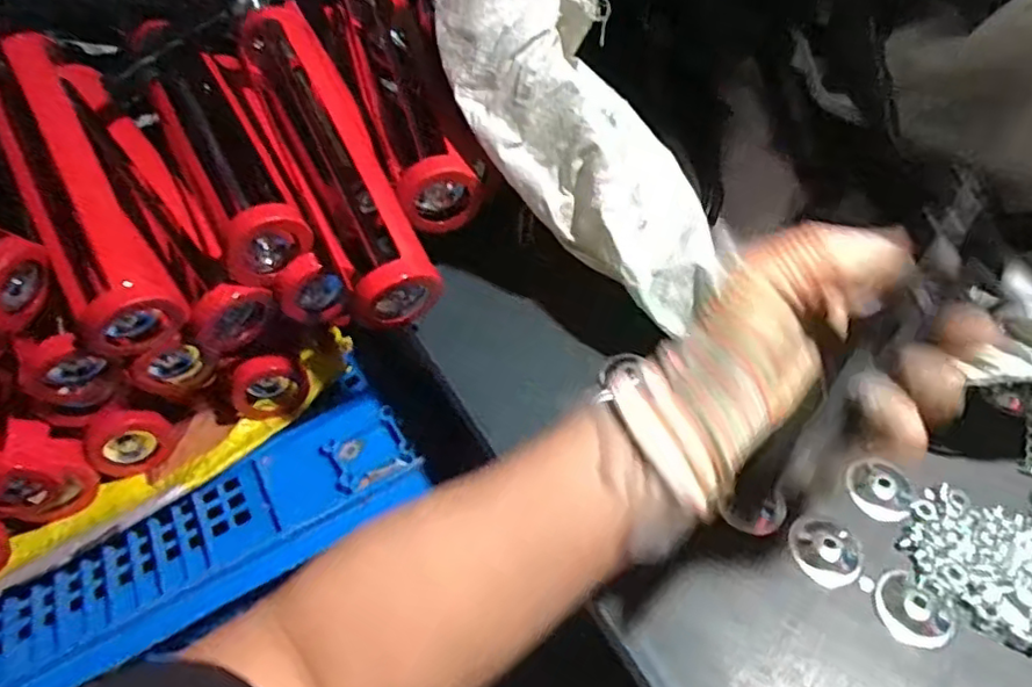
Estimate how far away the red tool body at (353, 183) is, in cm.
46.6
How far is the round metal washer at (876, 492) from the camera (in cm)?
36.0
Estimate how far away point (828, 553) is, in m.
0.34
